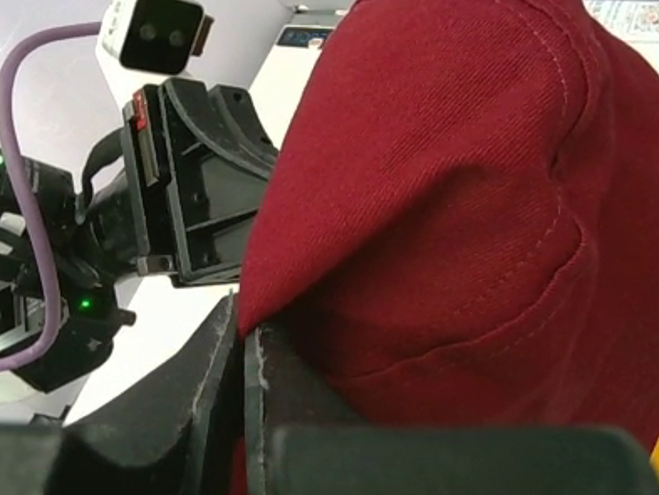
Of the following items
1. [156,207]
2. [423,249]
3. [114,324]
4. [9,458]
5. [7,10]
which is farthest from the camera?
[7,10]

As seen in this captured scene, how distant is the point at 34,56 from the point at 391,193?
32.32 inches

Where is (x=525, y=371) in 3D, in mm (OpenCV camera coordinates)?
(40, 26, 140)

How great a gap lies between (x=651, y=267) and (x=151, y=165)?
22.4cm

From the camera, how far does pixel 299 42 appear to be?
978mm

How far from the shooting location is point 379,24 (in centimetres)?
14.4

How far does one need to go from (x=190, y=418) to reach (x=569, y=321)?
0.291 feet

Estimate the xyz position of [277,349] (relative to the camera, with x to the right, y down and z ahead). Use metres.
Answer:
(-0.009, 0.017, 0.109)

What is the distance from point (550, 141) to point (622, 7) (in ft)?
2.20

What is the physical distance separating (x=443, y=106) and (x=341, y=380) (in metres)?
0.06

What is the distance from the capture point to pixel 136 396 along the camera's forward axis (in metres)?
0.09

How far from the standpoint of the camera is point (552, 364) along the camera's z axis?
14.3 cm

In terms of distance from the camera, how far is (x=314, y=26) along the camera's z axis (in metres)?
0.98

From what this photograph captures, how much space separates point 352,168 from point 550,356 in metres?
0.06

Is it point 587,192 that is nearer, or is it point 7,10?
point 587,192

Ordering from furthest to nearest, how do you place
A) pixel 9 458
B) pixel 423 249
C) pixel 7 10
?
pixel 7 10 > pixel 423 249 > pixel 9 458

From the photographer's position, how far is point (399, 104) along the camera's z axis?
0.420ft

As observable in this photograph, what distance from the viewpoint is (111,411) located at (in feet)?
0.27

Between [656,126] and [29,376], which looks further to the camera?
[29,376]

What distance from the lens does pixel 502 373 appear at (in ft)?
0.45

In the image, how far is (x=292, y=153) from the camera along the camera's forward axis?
14.0 centimetres

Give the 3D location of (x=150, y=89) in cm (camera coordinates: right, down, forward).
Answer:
(-8.9, -7.8, 31.7)

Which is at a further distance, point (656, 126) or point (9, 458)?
point (656, 126)
